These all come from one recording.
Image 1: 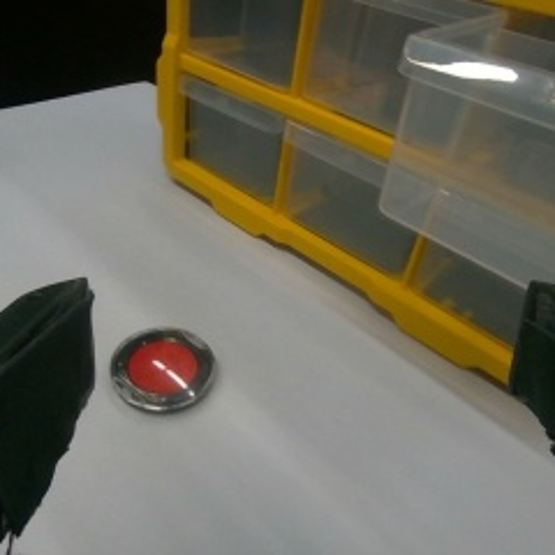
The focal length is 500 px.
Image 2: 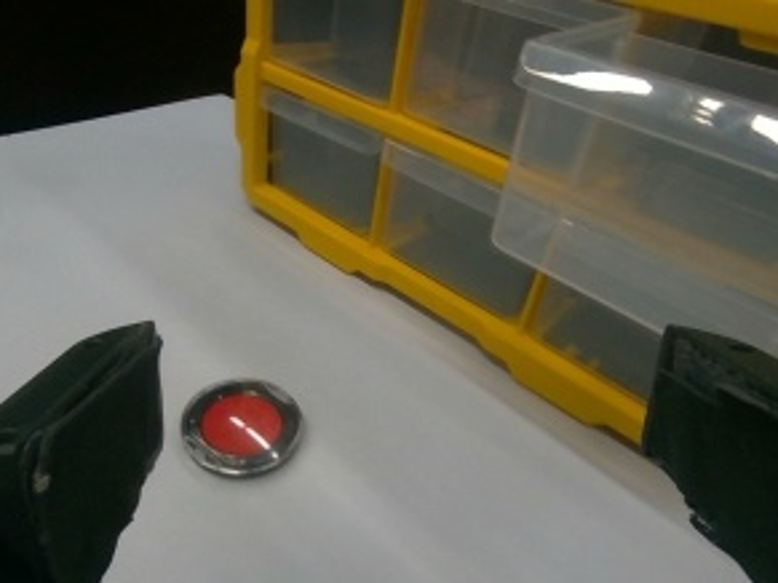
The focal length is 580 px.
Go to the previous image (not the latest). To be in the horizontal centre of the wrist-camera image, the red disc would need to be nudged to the right.
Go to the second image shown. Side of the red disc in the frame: left.
